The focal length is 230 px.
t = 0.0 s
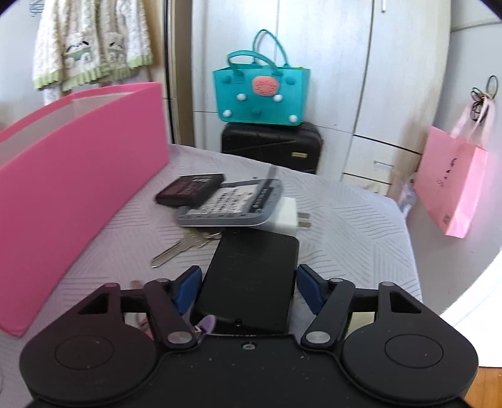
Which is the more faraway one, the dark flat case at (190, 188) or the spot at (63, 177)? the dark flat case at (190, 188)
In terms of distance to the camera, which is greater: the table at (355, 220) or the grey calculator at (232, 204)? the table
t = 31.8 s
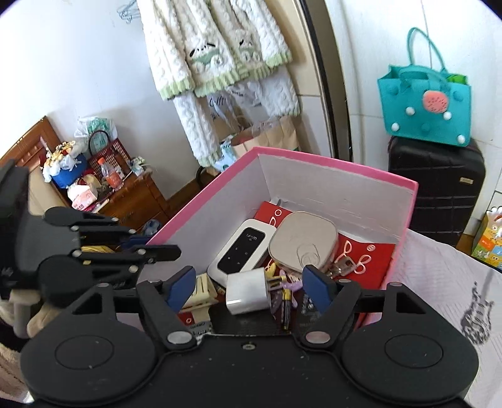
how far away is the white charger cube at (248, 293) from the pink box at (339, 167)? 15.6 centimetres
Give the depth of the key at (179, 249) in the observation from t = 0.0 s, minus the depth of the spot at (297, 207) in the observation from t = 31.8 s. -12.7 centimetres
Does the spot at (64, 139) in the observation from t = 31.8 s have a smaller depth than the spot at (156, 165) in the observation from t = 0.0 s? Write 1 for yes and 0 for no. 0
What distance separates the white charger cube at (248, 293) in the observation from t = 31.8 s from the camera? 21.3 centimetres
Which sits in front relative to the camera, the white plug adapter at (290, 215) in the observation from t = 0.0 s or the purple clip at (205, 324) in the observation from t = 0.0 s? the purple clip
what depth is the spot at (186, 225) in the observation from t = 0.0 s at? 20.0 centimetres
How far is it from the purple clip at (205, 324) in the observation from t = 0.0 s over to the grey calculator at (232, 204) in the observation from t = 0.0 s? 9.7 centimetres
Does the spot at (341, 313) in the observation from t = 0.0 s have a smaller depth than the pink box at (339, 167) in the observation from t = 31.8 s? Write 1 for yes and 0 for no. 1
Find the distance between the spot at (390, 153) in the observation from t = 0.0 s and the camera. 84.8 centimetres
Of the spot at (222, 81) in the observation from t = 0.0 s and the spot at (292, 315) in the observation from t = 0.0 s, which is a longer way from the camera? the spot at (222, 81) in the observation from t = 0.0 s
